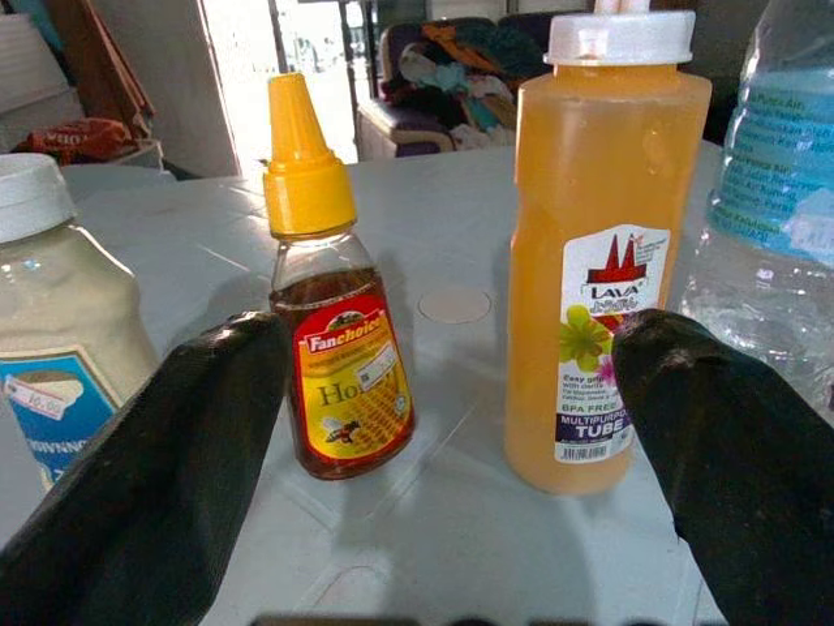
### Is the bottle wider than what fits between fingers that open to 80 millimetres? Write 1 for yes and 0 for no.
0

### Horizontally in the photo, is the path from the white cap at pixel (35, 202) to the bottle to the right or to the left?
Right

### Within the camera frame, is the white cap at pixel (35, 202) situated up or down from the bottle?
Up

